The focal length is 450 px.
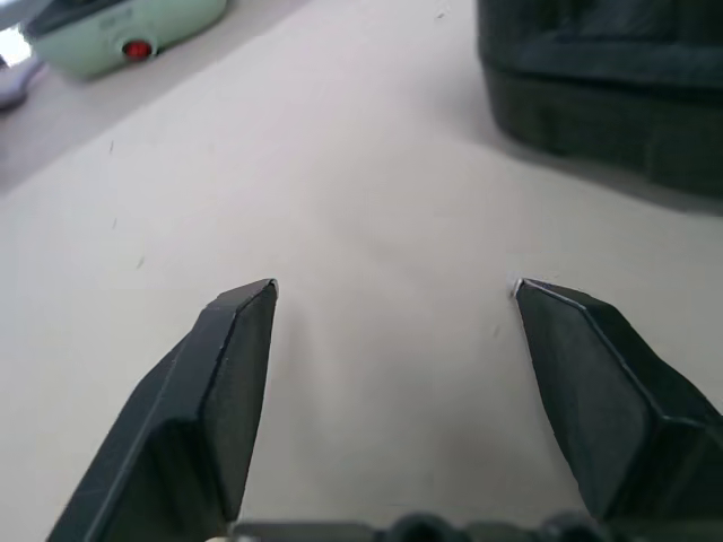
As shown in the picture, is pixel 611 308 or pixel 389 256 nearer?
pixel 611 308

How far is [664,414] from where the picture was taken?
5.8cm

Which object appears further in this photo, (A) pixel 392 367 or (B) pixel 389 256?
(B) pixel 389 256

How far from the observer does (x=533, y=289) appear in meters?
0.10

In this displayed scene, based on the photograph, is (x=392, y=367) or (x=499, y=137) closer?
(x=392, y=367)

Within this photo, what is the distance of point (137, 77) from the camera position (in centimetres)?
32.6

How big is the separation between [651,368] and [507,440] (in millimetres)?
27

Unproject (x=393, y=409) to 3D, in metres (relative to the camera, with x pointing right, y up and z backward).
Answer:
(0.006, -0.026, -0.086)

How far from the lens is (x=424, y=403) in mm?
87

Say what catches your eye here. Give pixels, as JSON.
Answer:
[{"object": "case", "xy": [610, 90]}]

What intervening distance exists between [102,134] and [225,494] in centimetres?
26.9

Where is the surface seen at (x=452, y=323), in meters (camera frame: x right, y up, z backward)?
(0.021, -0.011, -0.101)

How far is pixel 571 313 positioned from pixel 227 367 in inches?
2.31

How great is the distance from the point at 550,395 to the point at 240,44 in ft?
0.96

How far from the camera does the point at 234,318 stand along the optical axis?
73 millimetres

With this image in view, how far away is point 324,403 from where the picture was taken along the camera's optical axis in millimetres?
89

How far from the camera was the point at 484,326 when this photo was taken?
99mm

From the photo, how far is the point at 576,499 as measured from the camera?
0.226 feet
